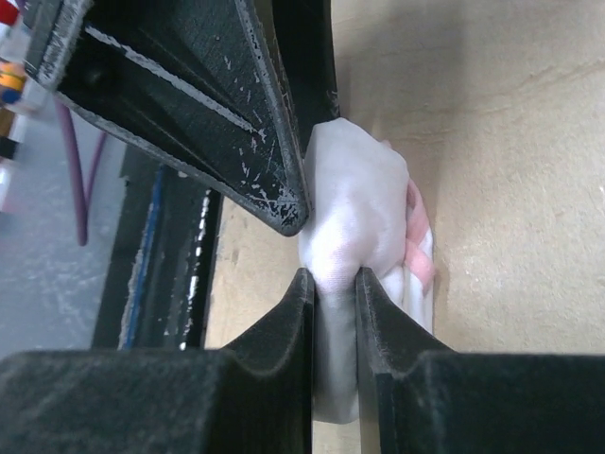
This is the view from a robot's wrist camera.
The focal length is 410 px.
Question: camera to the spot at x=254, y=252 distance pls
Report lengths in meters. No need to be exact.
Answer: about 0.22 m

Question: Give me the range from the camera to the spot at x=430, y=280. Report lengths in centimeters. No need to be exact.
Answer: about 14 cm

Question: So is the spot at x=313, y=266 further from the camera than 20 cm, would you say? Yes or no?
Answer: no

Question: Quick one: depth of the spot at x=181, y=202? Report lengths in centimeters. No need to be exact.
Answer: about 29 cm

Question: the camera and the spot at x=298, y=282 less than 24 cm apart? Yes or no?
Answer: yes

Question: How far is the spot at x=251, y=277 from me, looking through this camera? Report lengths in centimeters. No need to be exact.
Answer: about 22 cm

